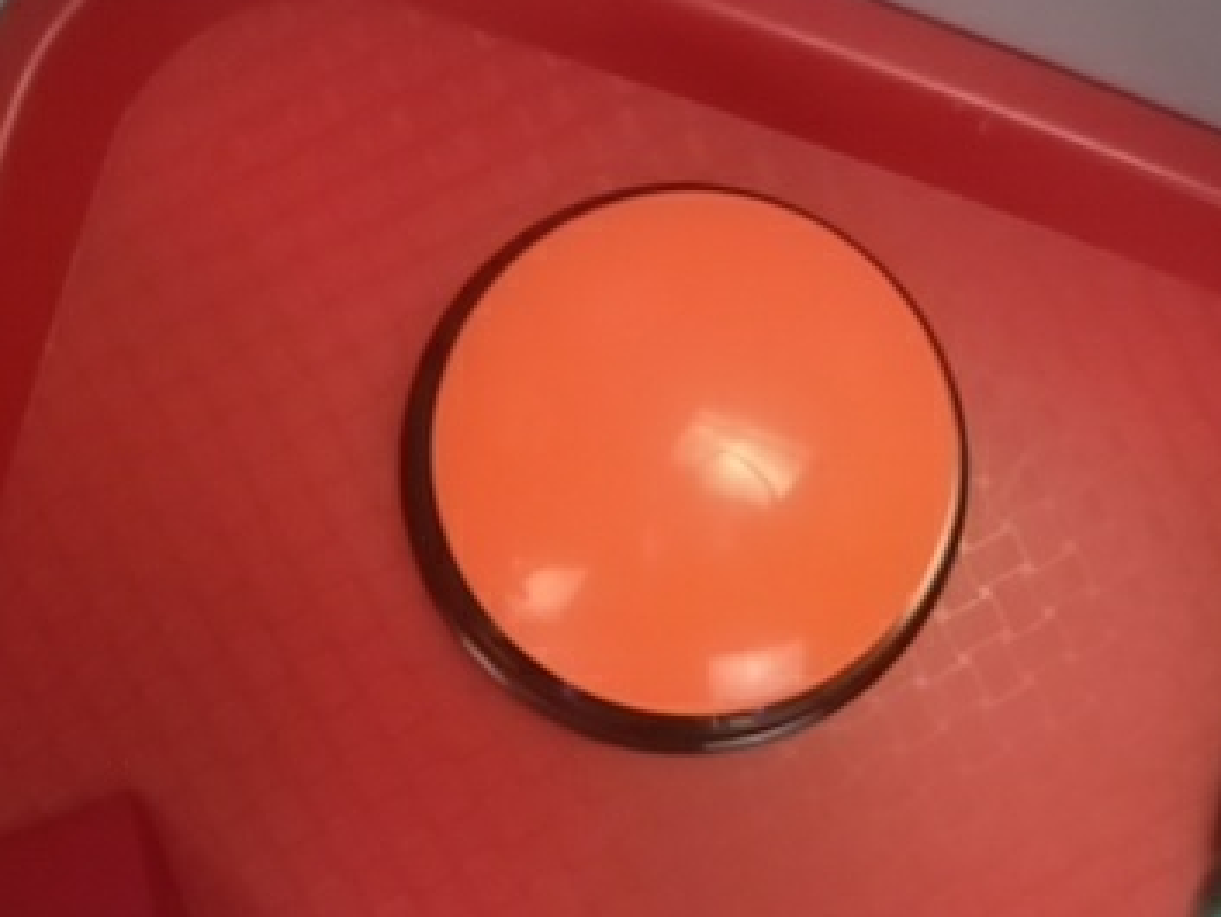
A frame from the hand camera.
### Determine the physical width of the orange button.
around 7.3 cm

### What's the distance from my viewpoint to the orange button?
around 15.2 cm

